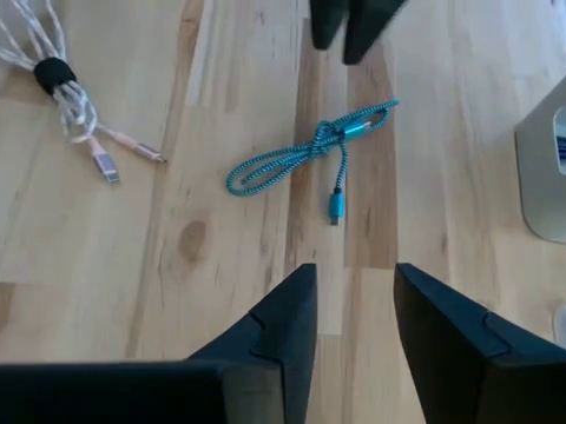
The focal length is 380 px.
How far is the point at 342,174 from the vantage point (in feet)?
0.98

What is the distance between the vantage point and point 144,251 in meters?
0.27

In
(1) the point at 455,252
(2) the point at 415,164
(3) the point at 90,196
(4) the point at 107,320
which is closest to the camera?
(4) the point at 107,320

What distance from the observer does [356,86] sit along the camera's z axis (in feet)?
1.11

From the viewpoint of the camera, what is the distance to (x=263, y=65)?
331 mm

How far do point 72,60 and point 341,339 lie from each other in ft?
0.95

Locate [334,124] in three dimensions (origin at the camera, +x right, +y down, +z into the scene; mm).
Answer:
(42, -70, 304)

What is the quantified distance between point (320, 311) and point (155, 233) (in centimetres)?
12.7

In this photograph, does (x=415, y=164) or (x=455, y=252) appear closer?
(x=455, y=252)

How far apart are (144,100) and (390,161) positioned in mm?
202

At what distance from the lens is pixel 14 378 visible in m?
0.04

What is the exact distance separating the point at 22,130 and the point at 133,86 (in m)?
0.08

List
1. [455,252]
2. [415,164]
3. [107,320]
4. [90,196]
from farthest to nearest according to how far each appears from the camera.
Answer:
[415,164], [455,252], [90,196], [107,320]

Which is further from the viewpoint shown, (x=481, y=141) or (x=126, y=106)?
(x=481, y=141)

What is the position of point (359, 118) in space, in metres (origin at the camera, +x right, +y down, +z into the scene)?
(0.064, -0.078, 0.312)

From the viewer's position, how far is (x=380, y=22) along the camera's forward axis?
0.671 feet

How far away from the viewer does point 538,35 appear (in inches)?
15.53

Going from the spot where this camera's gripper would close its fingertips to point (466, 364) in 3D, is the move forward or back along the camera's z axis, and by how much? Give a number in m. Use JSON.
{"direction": "back", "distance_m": 0.047}

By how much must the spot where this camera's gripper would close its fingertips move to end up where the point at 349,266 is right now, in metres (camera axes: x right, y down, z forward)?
(0.028, 0.022, 0.175)

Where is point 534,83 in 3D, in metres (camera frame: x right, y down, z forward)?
(0.263, -0.135, 0.370)

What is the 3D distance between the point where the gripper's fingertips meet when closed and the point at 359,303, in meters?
0.18

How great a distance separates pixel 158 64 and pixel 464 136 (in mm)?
271

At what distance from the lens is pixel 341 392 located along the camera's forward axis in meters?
0.25

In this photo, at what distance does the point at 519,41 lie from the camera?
1.268 feet

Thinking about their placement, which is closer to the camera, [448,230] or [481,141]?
[448,230]

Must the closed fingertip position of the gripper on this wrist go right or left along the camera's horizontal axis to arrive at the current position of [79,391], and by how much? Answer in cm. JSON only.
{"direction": "left", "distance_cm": 4.2}

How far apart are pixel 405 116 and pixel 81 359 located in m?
0.30
